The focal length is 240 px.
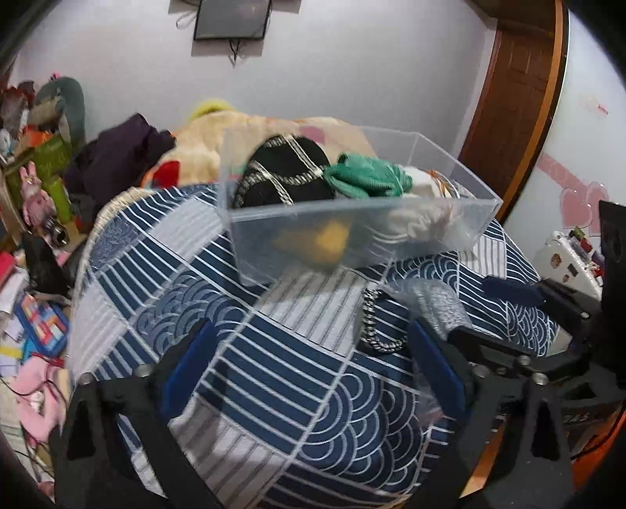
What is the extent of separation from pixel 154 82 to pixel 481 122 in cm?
256.1

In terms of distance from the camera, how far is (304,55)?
1.099 m

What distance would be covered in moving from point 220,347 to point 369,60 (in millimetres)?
1781

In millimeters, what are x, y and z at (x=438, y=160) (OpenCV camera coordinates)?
(160, -118, 262)

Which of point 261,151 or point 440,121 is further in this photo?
point 440,121

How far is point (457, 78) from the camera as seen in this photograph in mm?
1395

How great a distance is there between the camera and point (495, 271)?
0.224m

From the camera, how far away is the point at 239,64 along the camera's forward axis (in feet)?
3.391

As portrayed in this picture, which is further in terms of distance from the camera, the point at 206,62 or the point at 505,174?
the point at 505,174

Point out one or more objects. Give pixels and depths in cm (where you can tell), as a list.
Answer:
- green cloth [367,178]: 17.8 cm
- beige blanket [219,144]
- dark garment [117,156]: 40.9 cm
- clear bag [434,305]
- wooden door [516,98]
- clear plastic bin [462,219]

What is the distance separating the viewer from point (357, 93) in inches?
54.45

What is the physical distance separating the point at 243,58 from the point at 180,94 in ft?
1.379

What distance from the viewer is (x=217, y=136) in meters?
0.603

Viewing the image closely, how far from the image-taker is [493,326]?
6.69 inches

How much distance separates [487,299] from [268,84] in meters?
1.525

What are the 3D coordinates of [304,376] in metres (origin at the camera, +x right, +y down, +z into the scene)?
(-0.005, 0.078, 0.138)

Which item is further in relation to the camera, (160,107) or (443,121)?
(443,121)

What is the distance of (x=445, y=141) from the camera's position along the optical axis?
1.874 m
